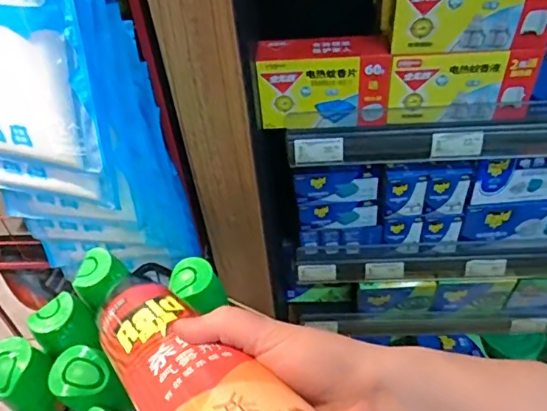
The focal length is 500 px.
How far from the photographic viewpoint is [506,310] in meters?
1.02

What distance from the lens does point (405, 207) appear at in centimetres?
80.6

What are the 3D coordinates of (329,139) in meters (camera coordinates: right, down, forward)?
(0.077, -0.090, 0.687)

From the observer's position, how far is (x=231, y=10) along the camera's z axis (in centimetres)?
49.1

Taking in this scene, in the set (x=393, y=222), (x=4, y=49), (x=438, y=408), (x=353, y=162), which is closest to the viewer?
(x=438, y=408)

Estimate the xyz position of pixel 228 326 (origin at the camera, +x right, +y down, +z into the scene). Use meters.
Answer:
(-0.024, 0.064, 0.266)

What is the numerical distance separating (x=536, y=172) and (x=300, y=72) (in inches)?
16.15

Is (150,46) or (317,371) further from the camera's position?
(150,46)

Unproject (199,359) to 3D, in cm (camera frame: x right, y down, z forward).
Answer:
(-3.7, 7.8, 25.4)

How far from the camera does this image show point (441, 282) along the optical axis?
93.4cm

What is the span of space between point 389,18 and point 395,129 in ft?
0.50

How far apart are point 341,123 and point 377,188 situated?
14.8cm

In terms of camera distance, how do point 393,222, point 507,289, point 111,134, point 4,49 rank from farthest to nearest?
point 507,289
point 393,222
point 111,134
point 4,49

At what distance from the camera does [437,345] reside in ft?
3.65

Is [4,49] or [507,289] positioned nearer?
[4,49]

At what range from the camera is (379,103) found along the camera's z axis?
668 millimetres

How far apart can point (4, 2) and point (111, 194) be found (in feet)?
0.69

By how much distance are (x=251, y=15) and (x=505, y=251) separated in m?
0.59

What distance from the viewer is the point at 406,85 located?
64.0 centimetres

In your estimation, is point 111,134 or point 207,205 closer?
point 111,134

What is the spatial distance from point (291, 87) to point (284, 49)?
0.160ft

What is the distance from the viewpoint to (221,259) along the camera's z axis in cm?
77.7

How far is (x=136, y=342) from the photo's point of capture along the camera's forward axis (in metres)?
0.30
